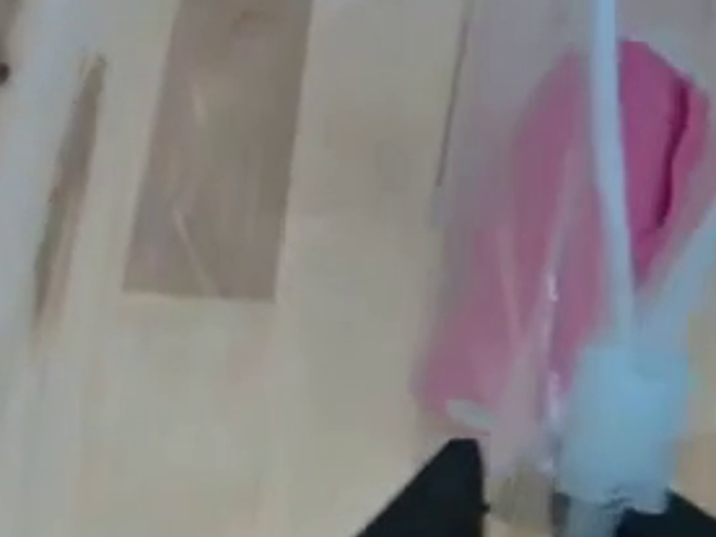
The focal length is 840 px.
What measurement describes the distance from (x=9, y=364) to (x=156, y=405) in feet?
0.14

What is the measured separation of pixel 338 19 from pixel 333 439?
142 millimetres

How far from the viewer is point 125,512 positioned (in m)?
0.22

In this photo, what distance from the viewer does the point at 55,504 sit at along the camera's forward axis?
0.720 ft

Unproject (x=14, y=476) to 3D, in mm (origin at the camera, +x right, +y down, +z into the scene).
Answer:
(-90, 55, 223)

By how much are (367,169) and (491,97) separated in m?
0.05

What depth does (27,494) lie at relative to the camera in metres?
0.22

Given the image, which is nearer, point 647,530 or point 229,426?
point 647,530

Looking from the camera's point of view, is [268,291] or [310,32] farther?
[310,32]

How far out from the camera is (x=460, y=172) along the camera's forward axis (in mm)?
262

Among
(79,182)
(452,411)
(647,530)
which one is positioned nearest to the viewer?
(647,530)

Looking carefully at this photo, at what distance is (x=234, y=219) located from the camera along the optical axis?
255mm

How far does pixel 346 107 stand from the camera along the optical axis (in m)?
0.27

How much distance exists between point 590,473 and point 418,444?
0.469ft

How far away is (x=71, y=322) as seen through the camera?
0.24m

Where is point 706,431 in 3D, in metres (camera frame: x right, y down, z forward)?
(0.098, 0.046, 0.226)

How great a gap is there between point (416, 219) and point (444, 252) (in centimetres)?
1.4

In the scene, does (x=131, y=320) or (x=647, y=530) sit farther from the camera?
(x=131, y=320)

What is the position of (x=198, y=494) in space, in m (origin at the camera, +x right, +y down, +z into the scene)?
(-0.042, 0.060, 0.220)

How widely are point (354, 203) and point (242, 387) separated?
66 mm

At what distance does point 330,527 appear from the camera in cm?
21.6

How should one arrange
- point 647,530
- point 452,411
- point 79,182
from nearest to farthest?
point 647,530, point 452,411, point 79,182

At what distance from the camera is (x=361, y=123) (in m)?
0.27
